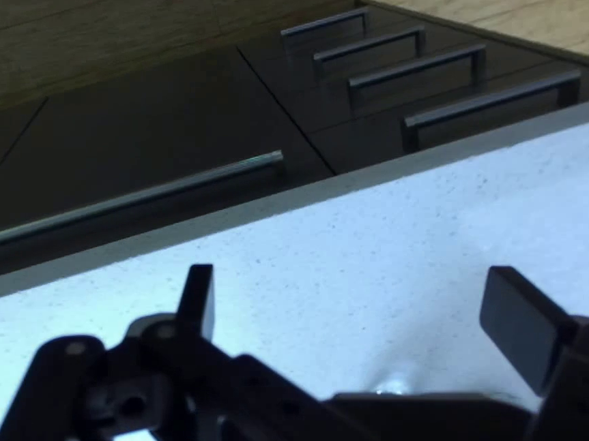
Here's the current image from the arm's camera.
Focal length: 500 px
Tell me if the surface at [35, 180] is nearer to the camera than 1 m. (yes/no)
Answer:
Yes
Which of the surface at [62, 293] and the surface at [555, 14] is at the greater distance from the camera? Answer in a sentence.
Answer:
In terms of distance to the camera, between the surface at [62, 293] and the surface at [555, 14] the larger belongs to the surface at [555, 14].
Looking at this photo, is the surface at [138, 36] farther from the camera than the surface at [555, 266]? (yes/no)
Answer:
Yes
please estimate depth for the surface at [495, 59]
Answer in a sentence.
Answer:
From the lens, the surface at [495, 59] is about 0.633 m away.
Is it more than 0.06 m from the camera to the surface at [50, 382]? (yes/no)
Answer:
Yes
